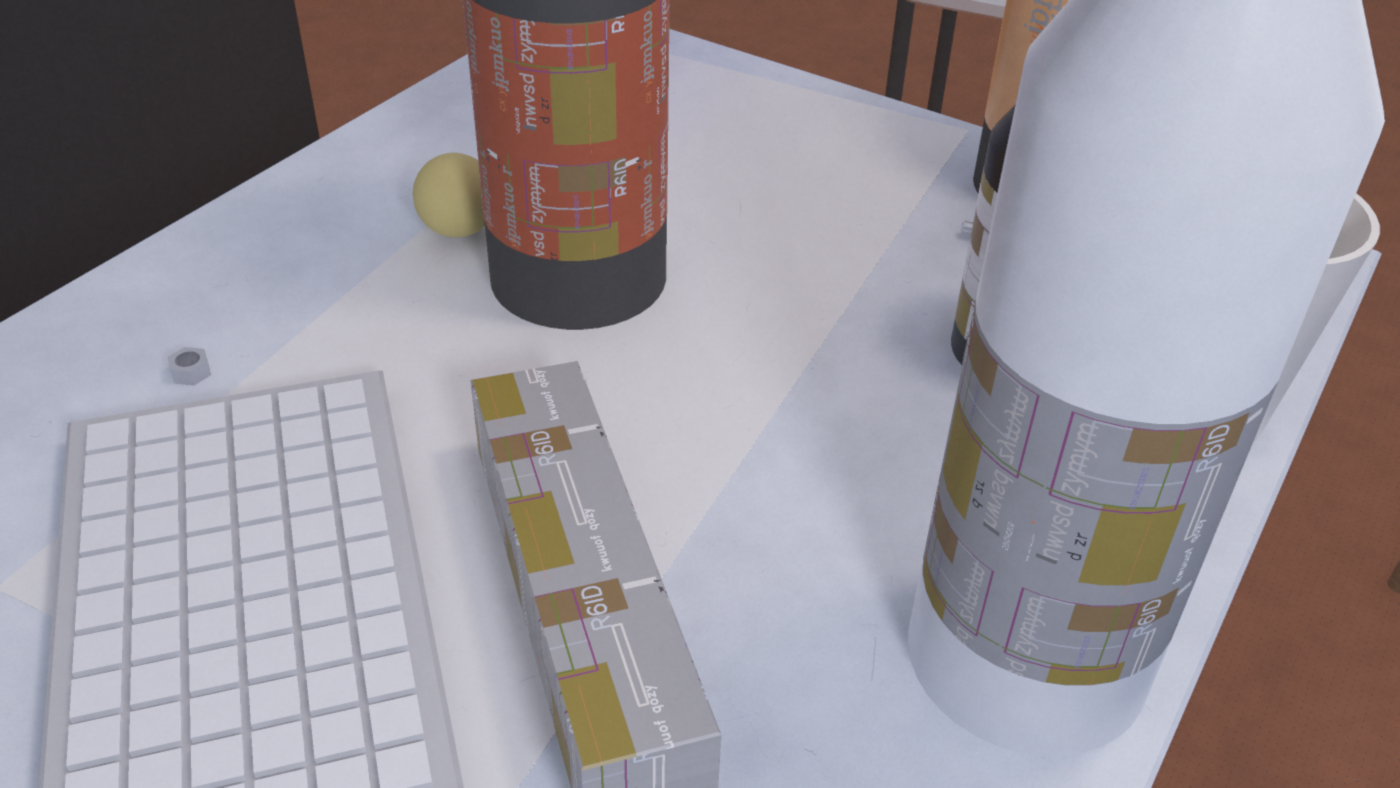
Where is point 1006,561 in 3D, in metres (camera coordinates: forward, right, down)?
(0.404, 0.094, 0.052)

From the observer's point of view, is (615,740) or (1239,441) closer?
(1239,441)

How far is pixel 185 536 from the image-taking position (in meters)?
0.500

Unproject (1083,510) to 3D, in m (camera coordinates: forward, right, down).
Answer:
(0.377, 0.110, 0.033)

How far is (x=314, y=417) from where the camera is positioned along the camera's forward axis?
54.8 cm

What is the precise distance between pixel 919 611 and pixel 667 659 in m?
0.097

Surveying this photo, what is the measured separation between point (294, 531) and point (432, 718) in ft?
0.340

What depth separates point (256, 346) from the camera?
610mm

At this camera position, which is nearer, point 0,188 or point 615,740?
point 615,740

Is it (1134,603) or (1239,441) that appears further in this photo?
(1134,603)

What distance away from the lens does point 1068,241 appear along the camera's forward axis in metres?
0.332

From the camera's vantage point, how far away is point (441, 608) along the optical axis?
495 millimetres

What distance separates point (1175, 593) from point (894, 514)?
0.483 ft

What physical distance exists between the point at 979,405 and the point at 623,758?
15.2 cm

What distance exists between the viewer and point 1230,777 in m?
1.500

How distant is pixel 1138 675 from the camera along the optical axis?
0.434m

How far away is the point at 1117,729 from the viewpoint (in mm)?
455
